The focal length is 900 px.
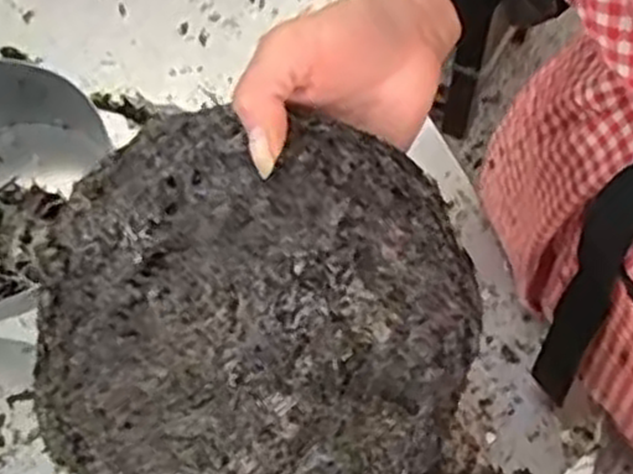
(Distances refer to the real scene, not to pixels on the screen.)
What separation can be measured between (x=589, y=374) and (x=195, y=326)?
28.0 centimetres

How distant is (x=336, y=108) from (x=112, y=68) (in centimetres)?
41.4

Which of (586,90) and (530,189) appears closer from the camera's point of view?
(586,90)

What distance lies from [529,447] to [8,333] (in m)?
0.378

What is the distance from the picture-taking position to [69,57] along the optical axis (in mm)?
776

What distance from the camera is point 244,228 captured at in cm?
39.0

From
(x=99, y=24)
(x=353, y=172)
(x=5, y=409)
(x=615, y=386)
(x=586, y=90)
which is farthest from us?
(x=99, y=24)

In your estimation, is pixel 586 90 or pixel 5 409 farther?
pixel 5 409

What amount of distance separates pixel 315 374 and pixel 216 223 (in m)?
0.079

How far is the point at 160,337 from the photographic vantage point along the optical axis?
395 mm

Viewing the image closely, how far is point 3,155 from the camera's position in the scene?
74.3 cm

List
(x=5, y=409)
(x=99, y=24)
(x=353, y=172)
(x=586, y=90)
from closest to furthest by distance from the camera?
(x=353, y=172)
(x=586, y=90)
(x=5, y=409)
(x=99, y=24)

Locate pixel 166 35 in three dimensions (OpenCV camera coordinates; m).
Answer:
(-0.129, -0.174, 0.785)

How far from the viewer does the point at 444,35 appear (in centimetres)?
41.3

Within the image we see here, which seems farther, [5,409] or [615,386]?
[5,409]

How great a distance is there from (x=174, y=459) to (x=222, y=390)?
37mm

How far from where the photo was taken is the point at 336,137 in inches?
15.38

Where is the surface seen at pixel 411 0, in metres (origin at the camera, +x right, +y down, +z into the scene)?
(0.043, -0.106, 0.403)

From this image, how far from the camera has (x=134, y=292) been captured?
398 millimetres

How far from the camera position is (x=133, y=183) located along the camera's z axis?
15.43 inches

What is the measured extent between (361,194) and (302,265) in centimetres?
4.0

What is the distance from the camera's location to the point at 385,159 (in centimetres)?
39.1

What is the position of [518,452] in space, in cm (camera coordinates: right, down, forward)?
(14.1, 15.1, 62.3)
